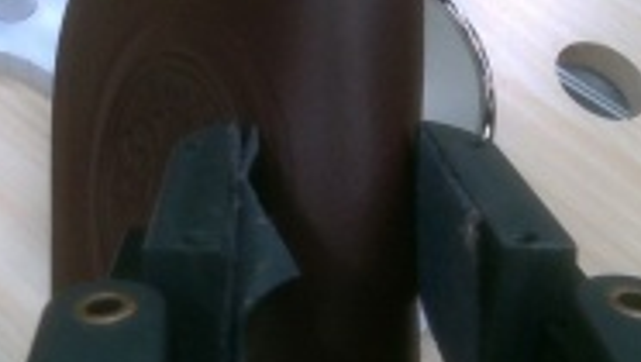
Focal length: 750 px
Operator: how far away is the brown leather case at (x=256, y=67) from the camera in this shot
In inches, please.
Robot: It's about 4.1 in away.
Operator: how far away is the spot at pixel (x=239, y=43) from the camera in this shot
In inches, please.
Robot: It's about 4.3 in away.
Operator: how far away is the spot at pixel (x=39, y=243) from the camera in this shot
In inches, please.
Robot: It's about 11.0 in away.
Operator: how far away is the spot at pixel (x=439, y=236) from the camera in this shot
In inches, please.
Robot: It's about 3.6 in away.
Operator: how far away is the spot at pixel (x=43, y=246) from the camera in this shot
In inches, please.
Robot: It's about 11.0 in away.
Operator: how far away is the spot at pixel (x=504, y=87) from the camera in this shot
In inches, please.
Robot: It's about 14.7 in away.
